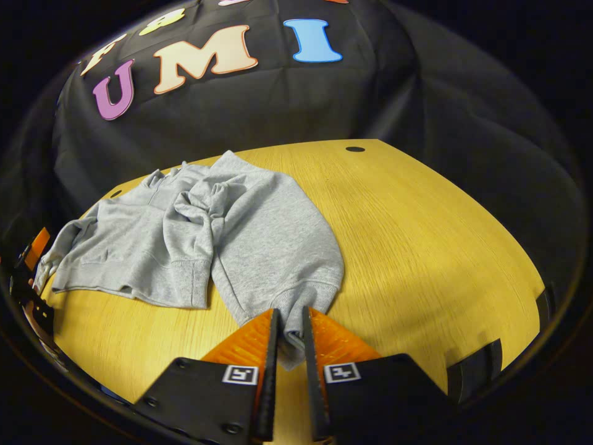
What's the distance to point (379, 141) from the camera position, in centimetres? 65.5cm.
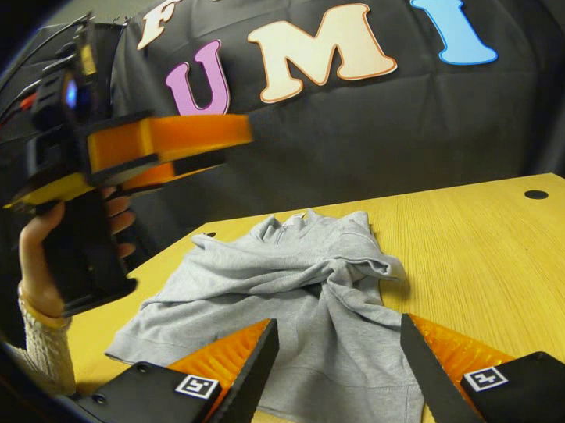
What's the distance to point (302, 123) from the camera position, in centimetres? 65.9cm.
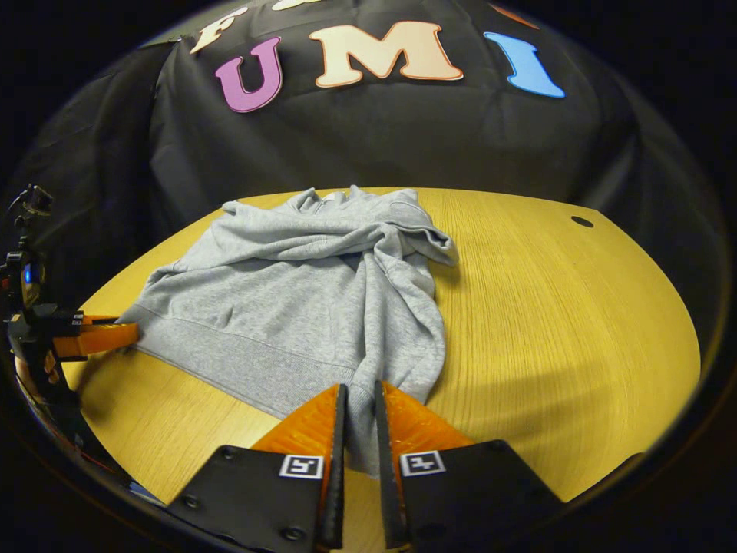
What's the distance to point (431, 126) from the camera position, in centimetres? 51.0cm.
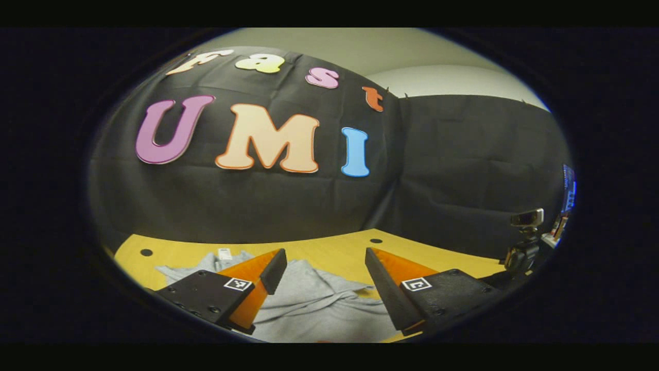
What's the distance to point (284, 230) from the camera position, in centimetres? 65.2cm.
